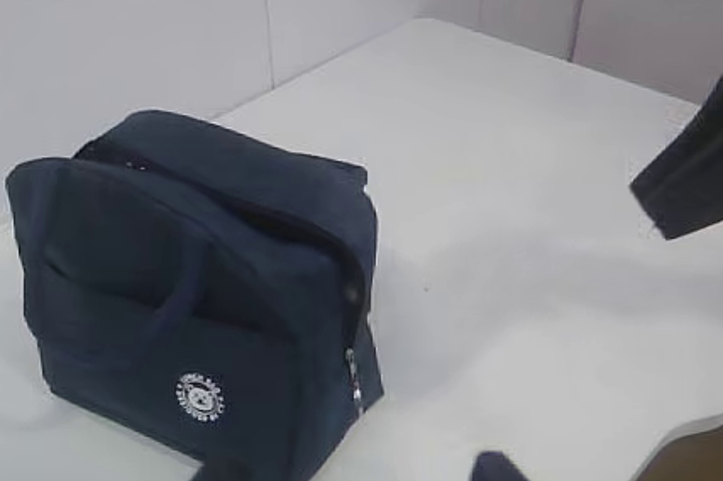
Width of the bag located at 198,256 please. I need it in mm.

224

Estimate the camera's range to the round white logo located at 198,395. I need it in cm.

49.6

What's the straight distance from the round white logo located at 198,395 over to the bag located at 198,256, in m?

0.099

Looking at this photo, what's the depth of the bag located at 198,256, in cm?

43.9

